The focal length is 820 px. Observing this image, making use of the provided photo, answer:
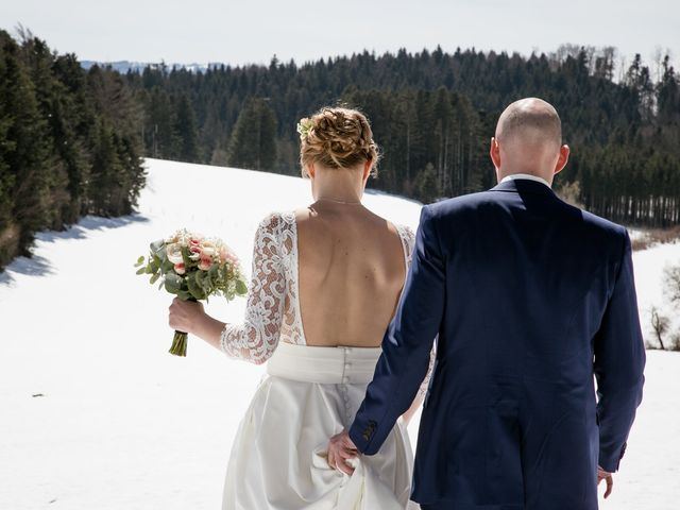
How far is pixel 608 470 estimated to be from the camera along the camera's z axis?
2.81 metres

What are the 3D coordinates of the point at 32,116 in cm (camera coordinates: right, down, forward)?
(-844, -381, 2259)

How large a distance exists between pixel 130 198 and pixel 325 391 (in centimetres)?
4048

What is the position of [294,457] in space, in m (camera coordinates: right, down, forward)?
(-0.17, 0.74, 3.03)

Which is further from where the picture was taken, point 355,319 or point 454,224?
point 355,319

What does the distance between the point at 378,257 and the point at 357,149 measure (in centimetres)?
41

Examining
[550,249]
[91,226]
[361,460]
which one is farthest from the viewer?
[91,226]

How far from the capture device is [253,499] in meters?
3.07

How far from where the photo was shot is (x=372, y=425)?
2686 mm

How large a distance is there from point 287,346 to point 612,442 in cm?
119

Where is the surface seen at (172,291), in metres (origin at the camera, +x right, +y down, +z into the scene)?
(-0.70, 0.15, 3.46)

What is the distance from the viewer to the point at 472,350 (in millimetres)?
2471

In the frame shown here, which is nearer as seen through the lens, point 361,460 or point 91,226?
point 361,460

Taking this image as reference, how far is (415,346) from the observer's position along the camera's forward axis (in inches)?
99.6

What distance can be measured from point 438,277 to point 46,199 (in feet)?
75.0

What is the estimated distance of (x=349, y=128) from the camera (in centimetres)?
302

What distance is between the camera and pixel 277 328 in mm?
2986

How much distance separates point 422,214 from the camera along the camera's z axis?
2488 mm

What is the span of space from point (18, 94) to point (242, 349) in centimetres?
2161

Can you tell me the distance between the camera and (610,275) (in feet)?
8.22

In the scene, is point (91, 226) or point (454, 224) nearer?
point (454, 224)

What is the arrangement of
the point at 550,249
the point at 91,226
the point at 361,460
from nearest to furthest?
1. the point at 550,249
2. the point at 361,460
3. the point at 91,226

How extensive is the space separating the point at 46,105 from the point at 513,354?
2968cm
